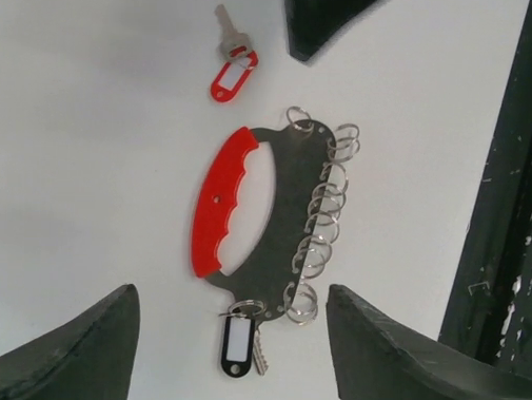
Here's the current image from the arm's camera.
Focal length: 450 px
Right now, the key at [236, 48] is 26.7 centimeters from the gripper tips.
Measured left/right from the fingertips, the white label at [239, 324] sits 0.4 centimeters to the right.
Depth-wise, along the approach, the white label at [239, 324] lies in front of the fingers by 8.0 centimeters.
